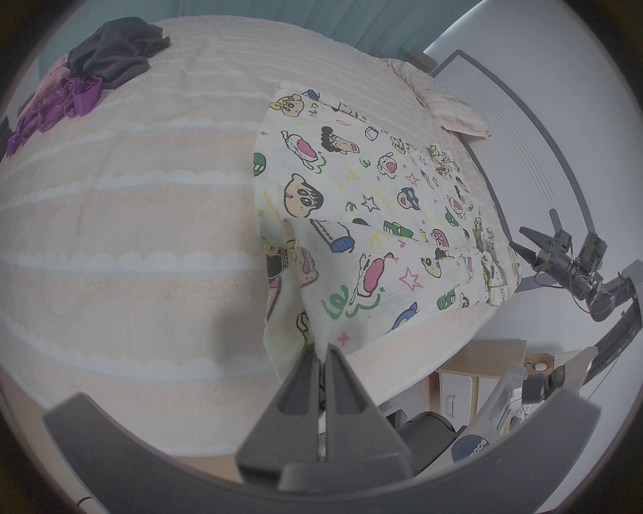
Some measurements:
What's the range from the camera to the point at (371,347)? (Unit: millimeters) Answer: about 149 mm
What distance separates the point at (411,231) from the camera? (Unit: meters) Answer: about 0.214 m
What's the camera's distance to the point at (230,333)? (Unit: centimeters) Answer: about 10.8 cm
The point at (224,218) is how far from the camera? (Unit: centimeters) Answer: about 12.9 cm
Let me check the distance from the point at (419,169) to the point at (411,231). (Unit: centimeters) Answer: about 15.5 cm
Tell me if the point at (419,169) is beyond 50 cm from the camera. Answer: no
